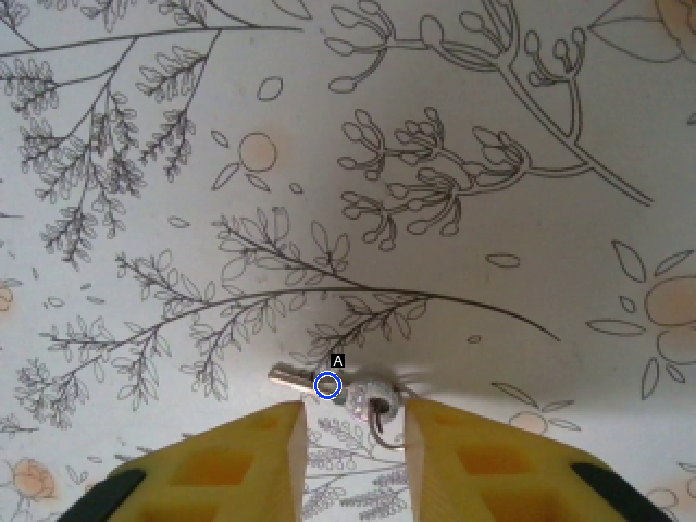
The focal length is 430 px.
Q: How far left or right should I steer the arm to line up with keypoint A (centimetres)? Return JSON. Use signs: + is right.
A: {"right_cm": -0.7}
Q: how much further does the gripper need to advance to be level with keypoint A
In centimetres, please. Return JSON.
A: {"value_cm": 1.6}
